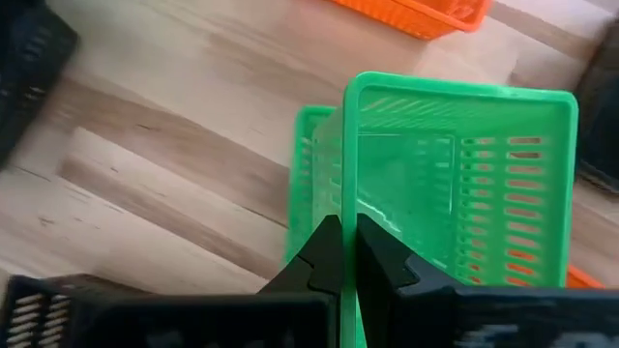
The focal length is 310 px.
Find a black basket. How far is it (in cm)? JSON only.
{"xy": [37, 37], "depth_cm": 21.5}
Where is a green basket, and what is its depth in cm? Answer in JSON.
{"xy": [437, 155], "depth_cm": 16.9}
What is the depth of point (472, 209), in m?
0.163
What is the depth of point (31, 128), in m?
0.248
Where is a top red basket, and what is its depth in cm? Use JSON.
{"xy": [428, 18], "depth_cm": 20.8}
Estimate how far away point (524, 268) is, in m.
0.139
